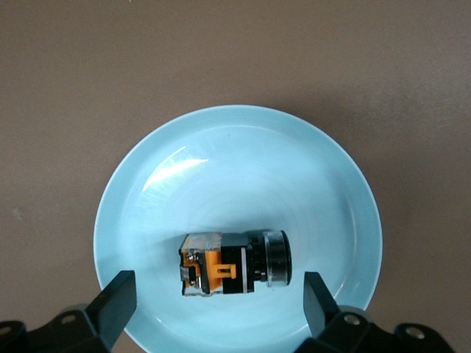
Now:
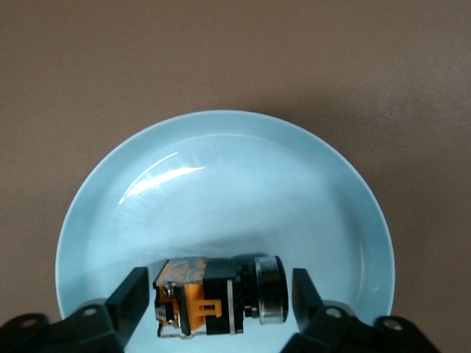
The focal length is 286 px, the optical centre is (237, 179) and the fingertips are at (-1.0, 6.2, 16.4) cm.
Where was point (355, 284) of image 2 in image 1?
[348, 256]
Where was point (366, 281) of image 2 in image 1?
[358, 253]
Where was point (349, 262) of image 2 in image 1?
[343, 238]
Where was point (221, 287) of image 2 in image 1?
[235, 253]
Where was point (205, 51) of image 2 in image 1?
[221, 53]
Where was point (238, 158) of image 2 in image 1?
[249, 146]
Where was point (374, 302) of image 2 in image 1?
[363, 272]
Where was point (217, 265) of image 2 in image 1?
[231, 237]
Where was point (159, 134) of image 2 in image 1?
[181, 126]
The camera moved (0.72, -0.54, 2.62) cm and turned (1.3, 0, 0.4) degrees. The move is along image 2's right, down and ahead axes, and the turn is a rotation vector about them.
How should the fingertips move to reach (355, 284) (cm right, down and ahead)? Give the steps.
Match in image 1: (348, 256)
Lens distortion: small
Corrected for the turn = (348, 256) rotated by (-1.3, 0, -0.4) degrees = (349, 262)
Parallax in y = 262 - 284 = -22 px
Pixels from centre = 262 - 179 = 83 px
Depth = (focal length * move down - pixels from centre * move ahead) / parallax = (286 * (-0.54) - 83 * 2.62) / (-22) = (-154.44 - 217.46) / (-22) = -371.9 / (-22) = 16.9 cm
Right of the camera = (x - centre x) * depth / focal length = (355 - 237) * 16.9 / 286 = 7.0 cm
Down from the camera = (y - centre y) * depth / focal length = (284 - 179) * 16.9 / 286 = 6.2 cm
From the fingertips = (right, down, depth) - fingertips = (7.0, 6.2, 16.9) - (-1.0, 6.2, 16.4) = (8.0, 0.0, 0.5) cm
Between the fingers? no
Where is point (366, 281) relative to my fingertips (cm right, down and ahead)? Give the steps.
Match in image 1: (358, 253)
Lens distortion: small
Corrected for the turn = (358, 253) rotated by (-1.3, 0, -0.4) degrees = (359, 259)
Parallax in y = 259 - 281 = -22 px
Pixels from centre = 259 - 179 = 80 px
Depth = (focal length * move down - pixels from centre * move ahead) / parallax = (286 * (-0.54) - 80 * 2.62) / (-22) = (-154.44 - 209.6) / (-22) = -364.04 / (-22) = 16.5 cm
Right of the camera = (x - centre x) * depth / focal length = (366 - 237) * 16.5 / 286 = 7.4 cm
Down from the camera = (y - centre y) * depth / focal length = (281 - 179) * 16.5 / 286 = 5.9 cm
From the fingertips = (right, down, depth) - fingertips = (7.4, 5.9, 16.5) - (-1.0, 6.2, 16.4) = (8.4, -0.3, 0.1) cm
Between the fingers? no
